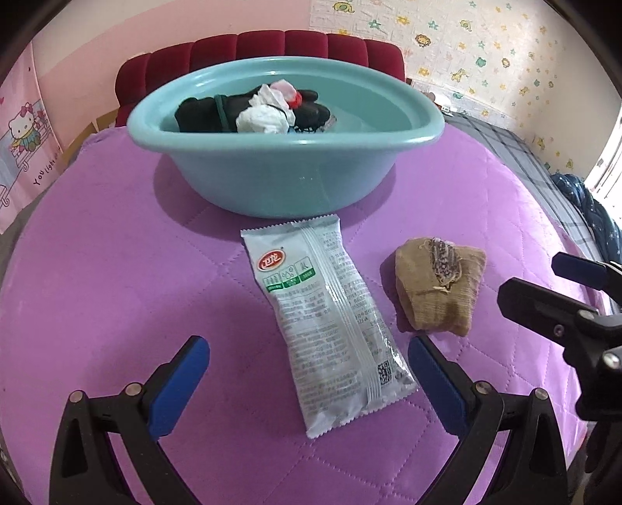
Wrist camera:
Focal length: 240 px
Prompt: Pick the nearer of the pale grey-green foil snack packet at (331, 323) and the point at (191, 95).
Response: the pale grey-green foil snack packet at (331, 323)

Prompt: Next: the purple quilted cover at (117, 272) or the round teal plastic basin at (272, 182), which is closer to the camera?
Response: the round teal plastic basin

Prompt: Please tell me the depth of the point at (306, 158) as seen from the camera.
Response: 9.4 centimetres

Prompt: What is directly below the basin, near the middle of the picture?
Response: A white printed packet

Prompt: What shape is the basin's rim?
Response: The basin's rim is round.

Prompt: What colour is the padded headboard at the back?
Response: The headboard is dark red.

